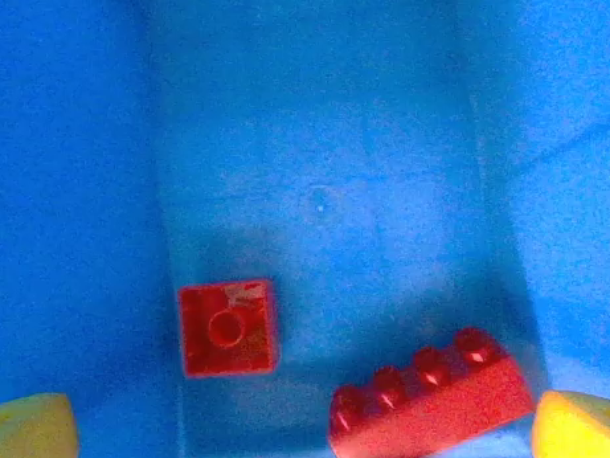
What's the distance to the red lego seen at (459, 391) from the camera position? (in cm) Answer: 16.1
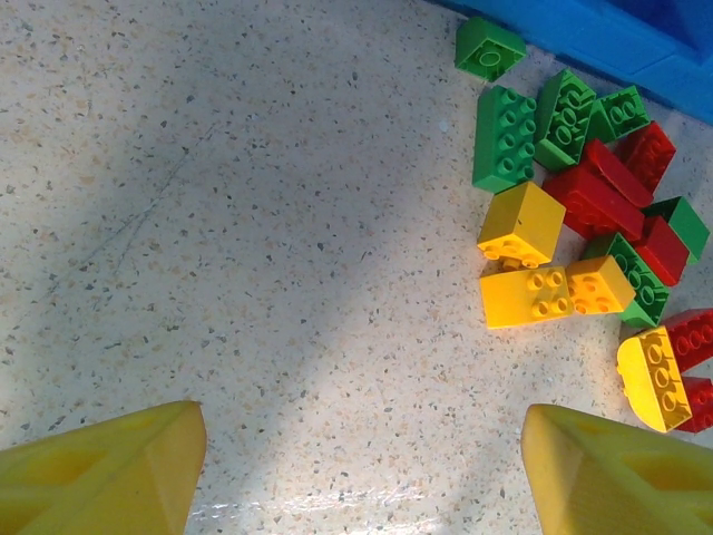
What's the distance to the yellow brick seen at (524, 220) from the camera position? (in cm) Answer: 24.5
